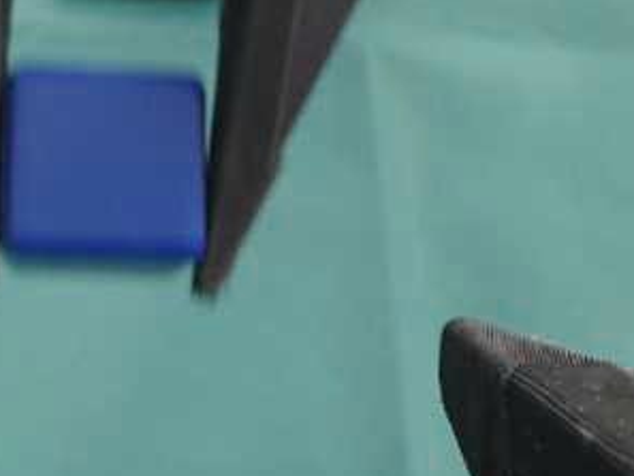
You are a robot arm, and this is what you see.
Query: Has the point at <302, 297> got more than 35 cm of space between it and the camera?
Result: yes
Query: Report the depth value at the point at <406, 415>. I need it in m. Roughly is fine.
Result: 0.49 m
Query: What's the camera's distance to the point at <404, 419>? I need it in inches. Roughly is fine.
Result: 19 in
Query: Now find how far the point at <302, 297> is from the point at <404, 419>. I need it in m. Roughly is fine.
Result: 0.06 m
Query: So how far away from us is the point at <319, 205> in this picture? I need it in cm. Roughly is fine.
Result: 55 cm
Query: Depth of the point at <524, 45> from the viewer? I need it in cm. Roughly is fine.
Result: 63 cm
